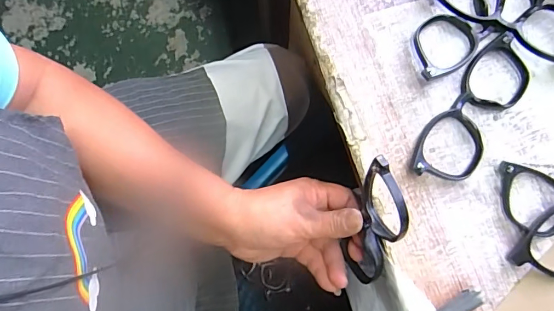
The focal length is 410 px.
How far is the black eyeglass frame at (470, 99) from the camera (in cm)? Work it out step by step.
Edges: (510, 40), (416, 175)
True size ~ 13.1 cm
Apparent size = sqrt((510 - 416)**2 + (175 - 40)**2) = 165 px
Depth = focal length * true size / apparent size = 410 * 13.1 / 165 = 32.6 cm
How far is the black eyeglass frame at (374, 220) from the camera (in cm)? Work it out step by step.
Edges: (388, 165), (359, 280)
True size ~ 8.7 cm
Apparent size = sqrt((388 - 359)**2 + (280 - 165)**2) = 119 px
Depth = focal length * true size / apparent size = 410 * 8.7 / 119 = 30.0 cm
